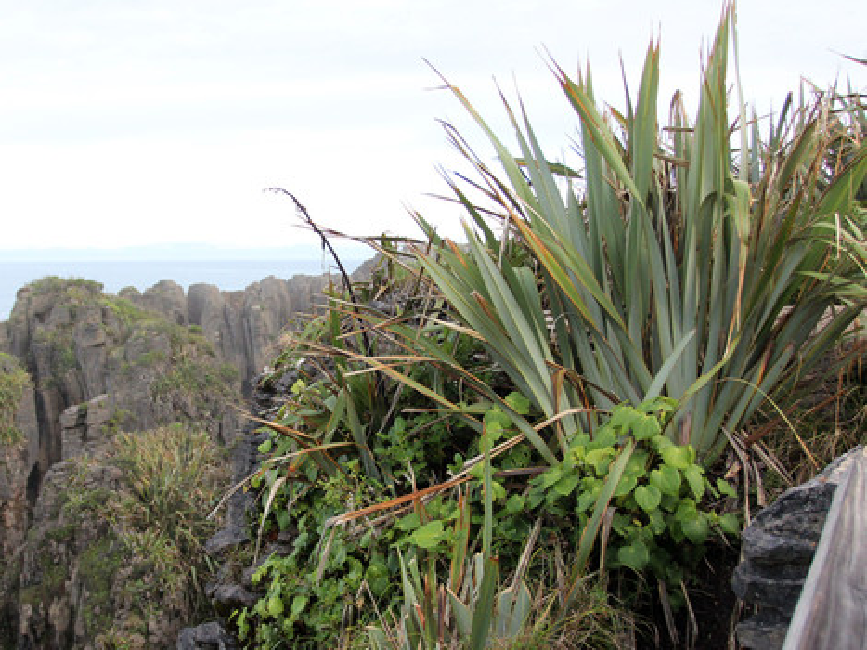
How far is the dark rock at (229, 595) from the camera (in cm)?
421.5
